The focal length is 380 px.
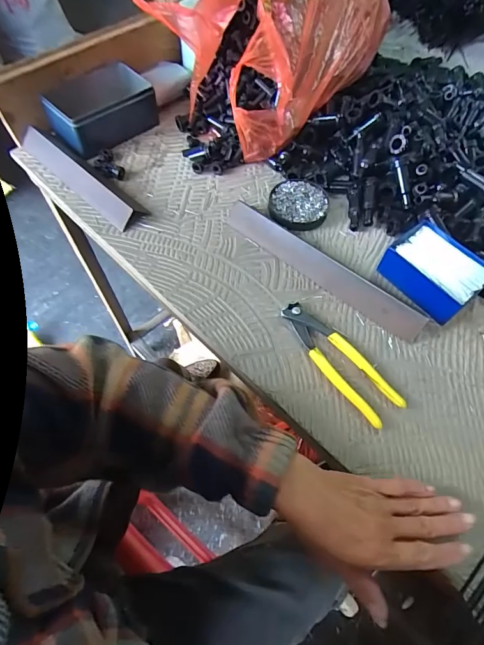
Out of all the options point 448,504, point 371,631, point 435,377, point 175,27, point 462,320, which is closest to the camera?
point 448,504

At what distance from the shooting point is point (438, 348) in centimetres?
44.4

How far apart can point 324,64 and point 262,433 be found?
540 mm

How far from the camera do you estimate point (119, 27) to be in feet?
1.998

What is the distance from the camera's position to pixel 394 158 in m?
0.545

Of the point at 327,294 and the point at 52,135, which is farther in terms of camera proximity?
the point at 52,135

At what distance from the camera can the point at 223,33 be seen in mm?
623

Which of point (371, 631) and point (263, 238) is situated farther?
point (371, 631)

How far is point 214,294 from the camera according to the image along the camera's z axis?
0.469 m

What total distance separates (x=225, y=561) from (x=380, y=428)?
0.306 m

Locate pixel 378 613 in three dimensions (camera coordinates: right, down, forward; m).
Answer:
(0.107, 0.228, 0.298)

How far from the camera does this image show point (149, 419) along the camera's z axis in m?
0.327

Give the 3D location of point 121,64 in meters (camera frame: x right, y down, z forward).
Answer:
(-0.198, -0.422, 0.622)

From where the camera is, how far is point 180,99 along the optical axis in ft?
2.257

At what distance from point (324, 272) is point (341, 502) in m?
0.269

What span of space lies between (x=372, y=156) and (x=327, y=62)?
0.160 metres

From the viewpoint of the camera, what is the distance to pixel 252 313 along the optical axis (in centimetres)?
45.7

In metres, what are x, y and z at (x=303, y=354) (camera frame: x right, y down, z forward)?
(0.070, 0.037, 0.433)

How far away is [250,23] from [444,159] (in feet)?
1.285

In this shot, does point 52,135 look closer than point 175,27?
No

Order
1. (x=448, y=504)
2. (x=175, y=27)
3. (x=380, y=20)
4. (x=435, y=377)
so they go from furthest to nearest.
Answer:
1. (x=380, y=20)
2. (x=175, y=27)
3. (x=435, y=377)
4. (x=448, y=504)

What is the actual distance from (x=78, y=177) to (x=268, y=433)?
0.454m
